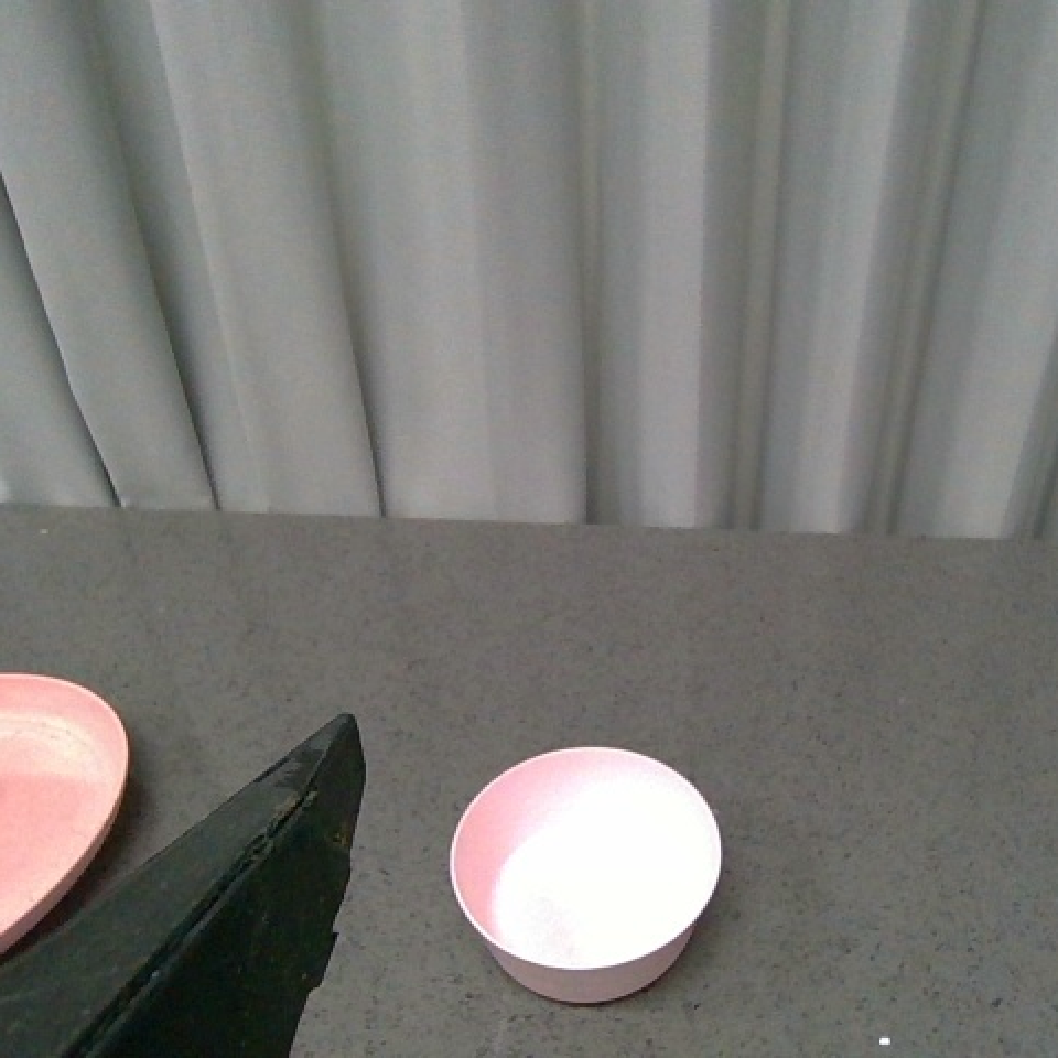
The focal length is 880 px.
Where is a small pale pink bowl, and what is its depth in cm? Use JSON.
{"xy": [585, 854], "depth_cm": 44.3}
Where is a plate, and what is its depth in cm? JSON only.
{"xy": [27, 748], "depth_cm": 50.2}
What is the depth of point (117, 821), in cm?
46.8
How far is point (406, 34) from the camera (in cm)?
56.3
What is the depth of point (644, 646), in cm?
59.9
